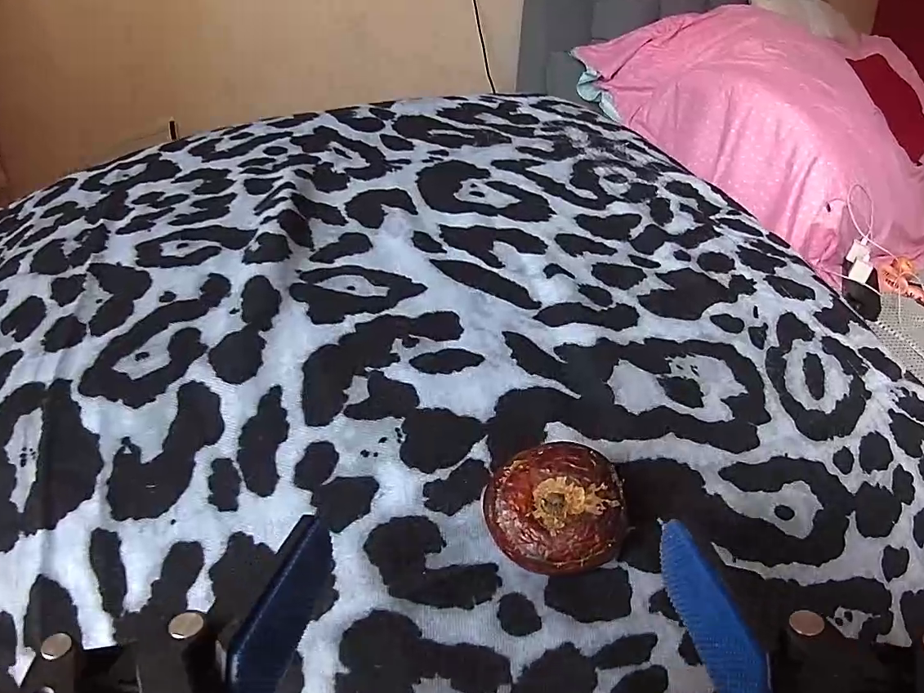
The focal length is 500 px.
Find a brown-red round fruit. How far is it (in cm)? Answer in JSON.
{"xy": [553, 509], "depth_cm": 13.8}
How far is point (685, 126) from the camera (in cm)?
104.2
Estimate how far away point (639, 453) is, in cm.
17.4
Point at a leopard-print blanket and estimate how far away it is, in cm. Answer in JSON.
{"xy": [335, 280], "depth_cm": 21.3}
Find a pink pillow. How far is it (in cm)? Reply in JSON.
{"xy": [768, 117], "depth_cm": 84.8}
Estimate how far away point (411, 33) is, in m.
1.224
